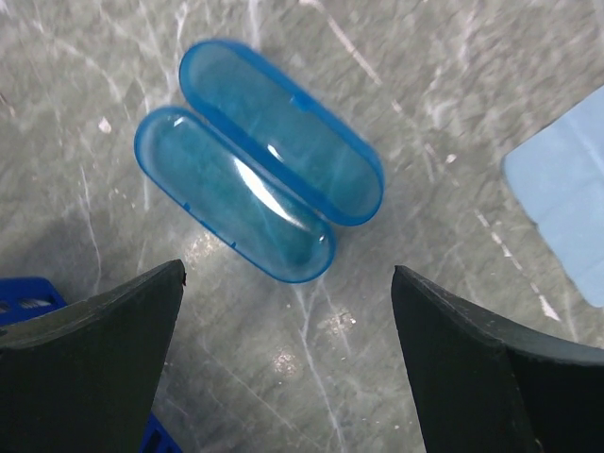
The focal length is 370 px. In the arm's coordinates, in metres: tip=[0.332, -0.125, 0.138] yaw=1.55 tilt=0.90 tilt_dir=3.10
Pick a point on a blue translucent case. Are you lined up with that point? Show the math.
Blue translucent case: pixel (265, 162)
Spot straight below the gripper: (290, 255)
Offset right in the image ~ -0.019 m
Offset up in the image ~ 0.069 m
Image right, in the arm's axes = (cos(yaw), sin(yaw)) = (cos(1.55), sin(1.55)) = (0.021, 1.000)
Image up, in the arm's axes = (-sin(yaw), cos(yaw)) = (-1.000, 0.021)
Move = offset right * image right + offset up * image up = -0.019 * (0.021, 1.000) + 0.069 * (-1.000, 0.021) = (-0.069, -0.018) m
New position = tip + move = (0.332, -0.125) + (-0.069, -0.018) = (0.263, -0.143) m
Distance to move = sqrt((-0.069)**2 + (-0.018)**2) = 0.071 m
Lined up (within 0.02 m)? 0.071 >= 0.02, so no
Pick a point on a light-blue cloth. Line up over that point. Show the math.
Light-blue cloth: pixel (554, 172)
Spot straight below the gripper: (290, 255)
Offset right in the image ~ 0.201 m
Offset up in the image ~ 0.065 m
Image right, in the arm's axes = (cos(yaw), sin(yaw)) = (cos(1.55), sin(1.55)) = (0.021, 1.000)
Image up, in the arm's axes = (-sin(yaw), cos(yaw)) = (-1.000, 0.021)
Move = offset right * image right + offset up * image up = 0.201 * (0.021, 1.000) + 0.065 * (-1.000, 0.021) = (-0.061, 0.202) m
New position = tip + move = (0.332, -0.125) + (-0.061, 0.202) = (0.271, 0.077) m
Distance to move = sqrt((-0.061)**2 + 0.202**2) = 0.211 m
Lined up before moving (within 0.02 m)? 0.211 >= 0.02, so no
